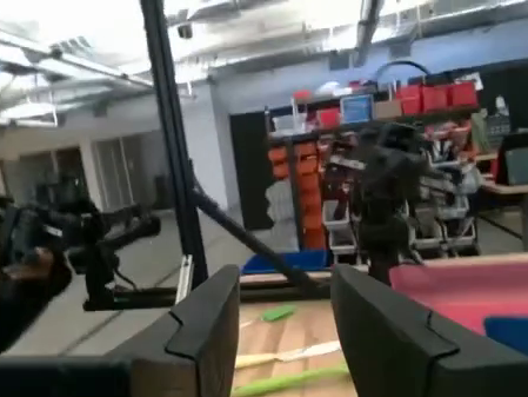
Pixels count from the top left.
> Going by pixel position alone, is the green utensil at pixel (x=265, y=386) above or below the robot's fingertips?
below
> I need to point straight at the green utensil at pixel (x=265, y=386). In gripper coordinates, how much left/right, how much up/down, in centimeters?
right by 1.1 / down by 30.4
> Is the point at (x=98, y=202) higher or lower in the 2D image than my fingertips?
higher
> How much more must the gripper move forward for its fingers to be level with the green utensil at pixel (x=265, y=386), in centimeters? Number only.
26.4
